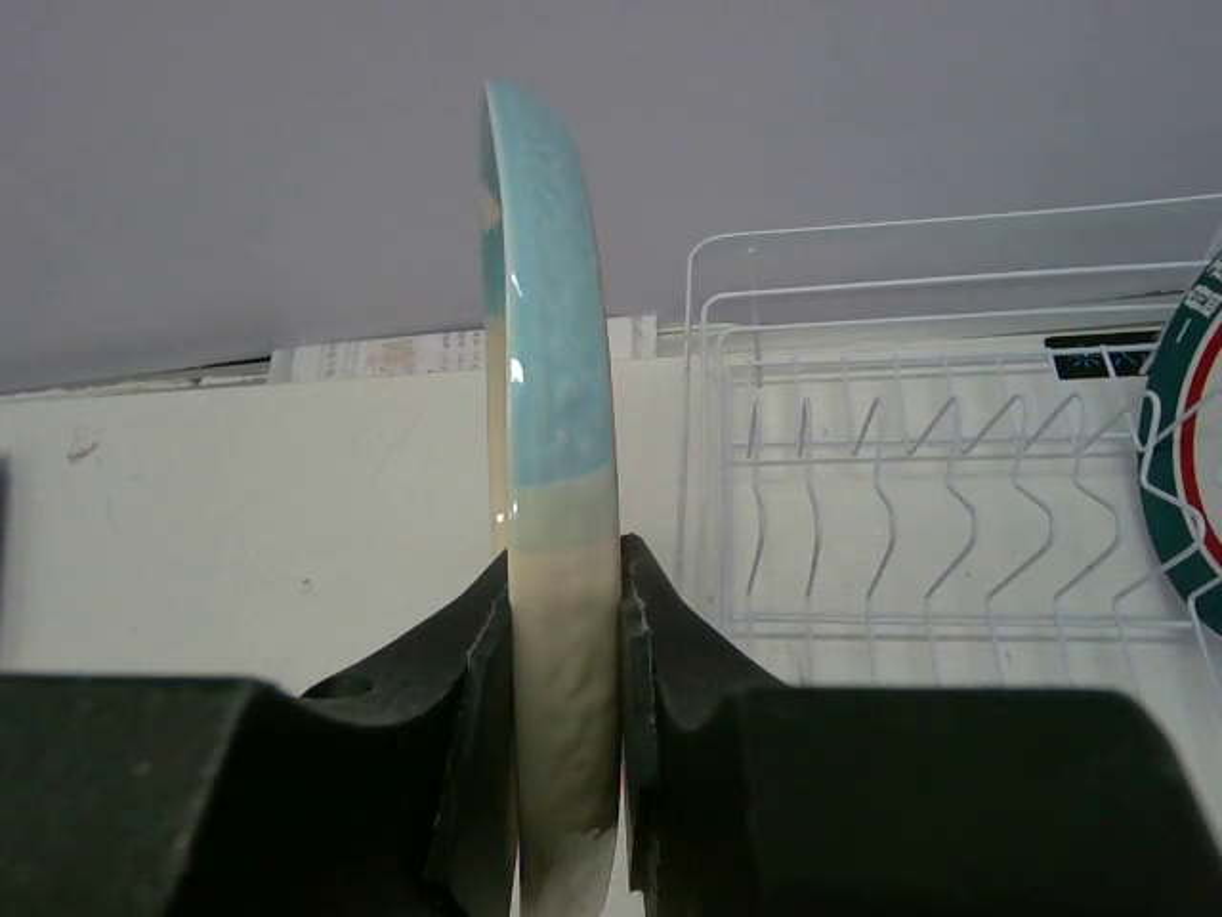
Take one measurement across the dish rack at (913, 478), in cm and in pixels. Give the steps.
Real span ≈ 25.6 cm
Edges: (680, 511), (1140, 511)
Apparent span = 1140 - 680 = 460 px
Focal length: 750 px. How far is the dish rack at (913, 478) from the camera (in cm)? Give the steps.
Depth = focal length × real span / apparent span = 750 × 25.6 / 460 = 41.7 cm
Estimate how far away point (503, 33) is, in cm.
38.6
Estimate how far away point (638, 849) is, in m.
0.063
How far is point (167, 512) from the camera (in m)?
0.547
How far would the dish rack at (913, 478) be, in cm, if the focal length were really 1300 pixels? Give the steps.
Depth = focal length × real span / apparent span = 1300 × 25.6 / 460 = 72.3 cm
